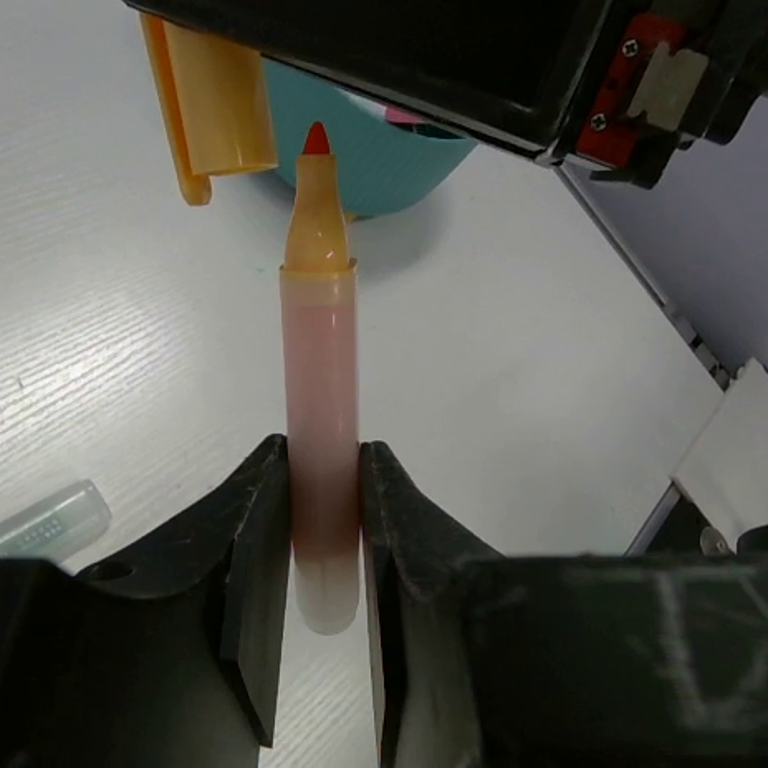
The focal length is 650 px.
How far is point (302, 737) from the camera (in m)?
0.287
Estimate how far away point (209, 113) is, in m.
0.114
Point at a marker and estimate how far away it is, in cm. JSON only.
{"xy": [320, 338], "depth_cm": 12.1}
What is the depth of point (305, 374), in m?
0.124
